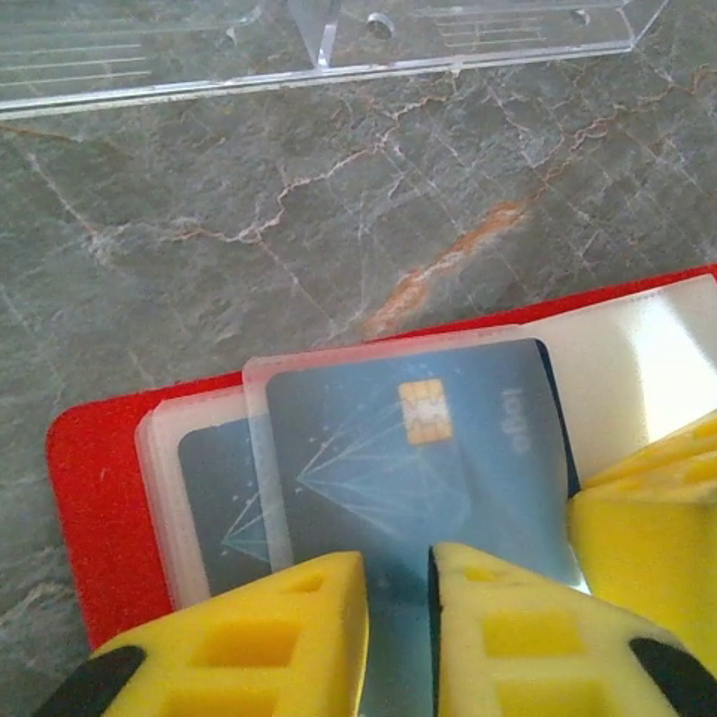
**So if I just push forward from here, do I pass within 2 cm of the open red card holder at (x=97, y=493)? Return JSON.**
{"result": false}

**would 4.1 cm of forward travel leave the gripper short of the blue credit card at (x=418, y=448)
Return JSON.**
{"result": false}

